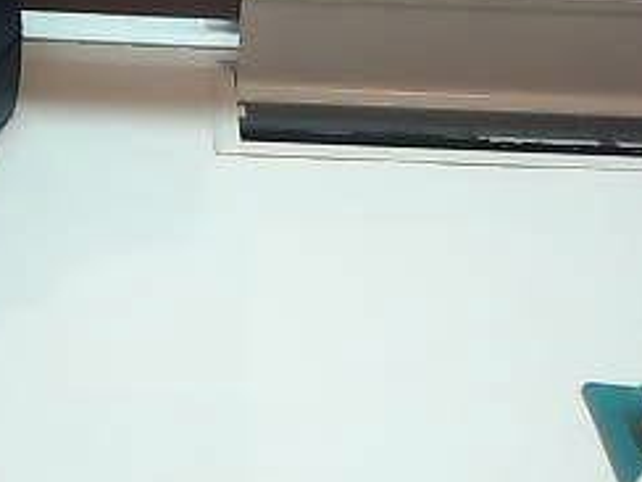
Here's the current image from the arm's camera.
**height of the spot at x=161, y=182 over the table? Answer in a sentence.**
Measured up from the table, the spot at x=161, y=182 is at 0.000 m.

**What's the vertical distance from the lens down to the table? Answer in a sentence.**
The lens's height over the table is 0.260 m.

